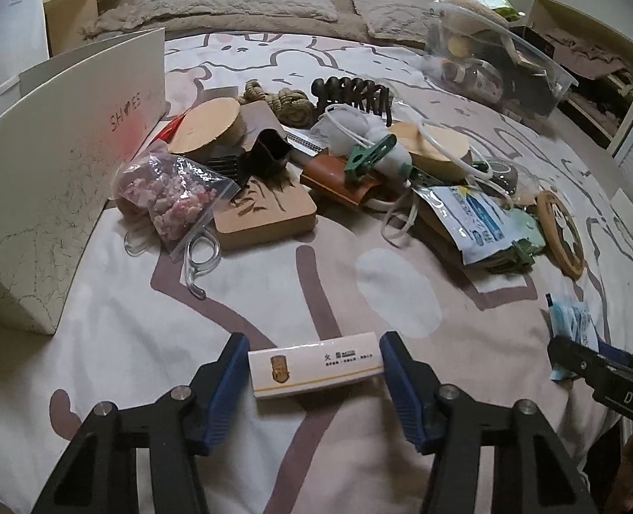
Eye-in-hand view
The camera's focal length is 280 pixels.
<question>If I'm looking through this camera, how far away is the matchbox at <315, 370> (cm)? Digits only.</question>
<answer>10.3</answer>
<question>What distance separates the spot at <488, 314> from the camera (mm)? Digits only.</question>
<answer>151</answer>
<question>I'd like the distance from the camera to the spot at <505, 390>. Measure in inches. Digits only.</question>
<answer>4.7</answer>
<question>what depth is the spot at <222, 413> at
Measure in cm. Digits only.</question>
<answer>7.6</answer>
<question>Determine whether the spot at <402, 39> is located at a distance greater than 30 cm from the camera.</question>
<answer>Yes</answer>
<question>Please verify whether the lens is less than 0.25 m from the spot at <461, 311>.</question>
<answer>Yes</answer>
